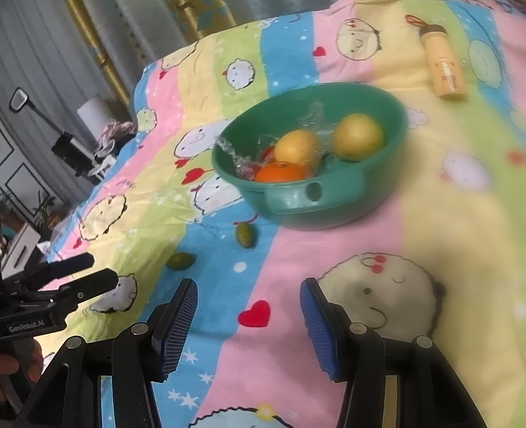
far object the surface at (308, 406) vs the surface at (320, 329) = the surface at (308, 406)
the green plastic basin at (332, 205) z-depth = 5.9 inches
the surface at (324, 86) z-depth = 10.9 inches
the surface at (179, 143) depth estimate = 20.0 inches
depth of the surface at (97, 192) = 19.6 inches
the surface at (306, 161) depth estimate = 10.0 inches
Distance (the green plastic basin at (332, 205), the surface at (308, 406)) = 5.3 inches
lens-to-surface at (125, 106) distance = 41.8 inches
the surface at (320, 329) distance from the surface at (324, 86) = 11.6 inches
